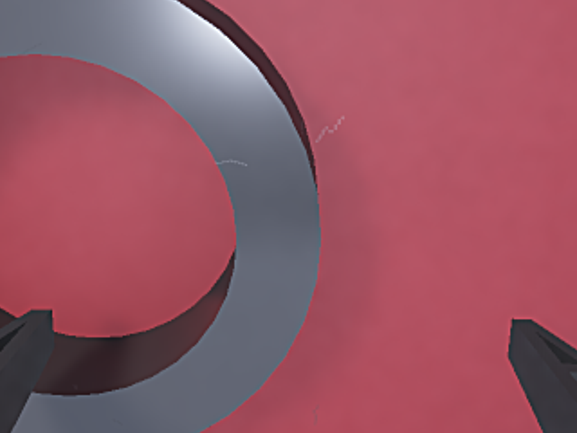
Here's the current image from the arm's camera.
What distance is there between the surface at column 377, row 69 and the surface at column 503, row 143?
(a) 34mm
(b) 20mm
a
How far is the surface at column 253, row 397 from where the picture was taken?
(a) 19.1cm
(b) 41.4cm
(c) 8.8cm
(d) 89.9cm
a
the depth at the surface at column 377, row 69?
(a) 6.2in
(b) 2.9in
a
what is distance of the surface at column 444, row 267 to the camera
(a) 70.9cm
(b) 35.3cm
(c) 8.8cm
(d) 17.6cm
d
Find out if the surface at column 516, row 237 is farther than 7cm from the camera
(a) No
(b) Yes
b
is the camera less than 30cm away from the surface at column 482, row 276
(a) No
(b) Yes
b
